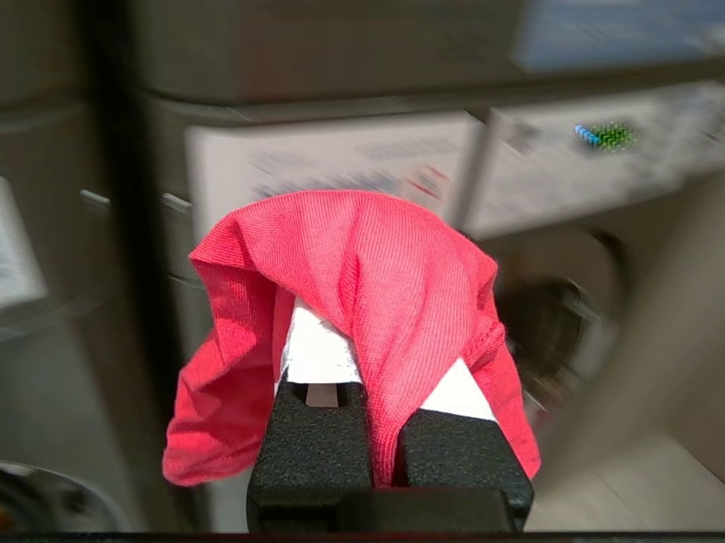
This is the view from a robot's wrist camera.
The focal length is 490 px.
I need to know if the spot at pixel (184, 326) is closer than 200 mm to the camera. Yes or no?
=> no
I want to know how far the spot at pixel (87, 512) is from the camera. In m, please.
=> 0.442 m
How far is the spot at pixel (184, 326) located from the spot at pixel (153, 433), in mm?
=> 129 mm
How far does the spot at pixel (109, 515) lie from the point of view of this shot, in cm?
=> 45.4 cm
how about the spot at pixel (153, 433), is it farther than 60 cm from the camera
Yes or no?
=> no
